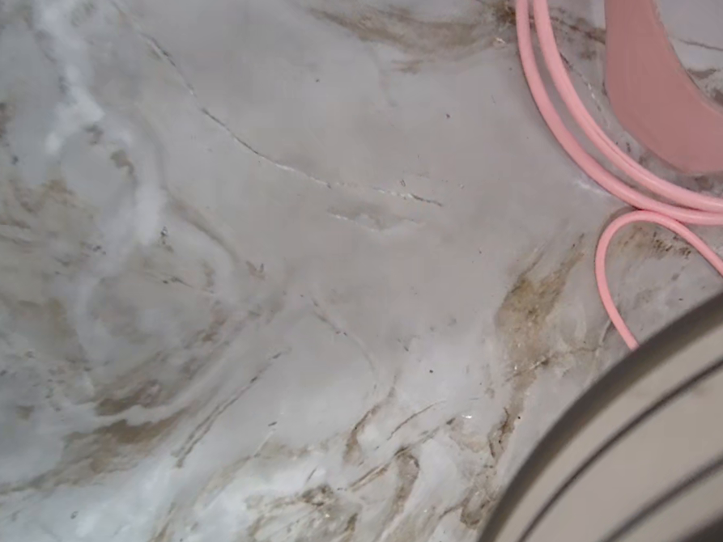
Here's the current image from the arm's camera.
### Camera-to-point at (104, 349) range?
approx. 0.225 m

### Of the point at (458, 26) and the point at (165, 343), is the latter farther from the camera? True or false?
false

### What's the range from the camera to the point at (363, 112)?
approx. 0.250 m

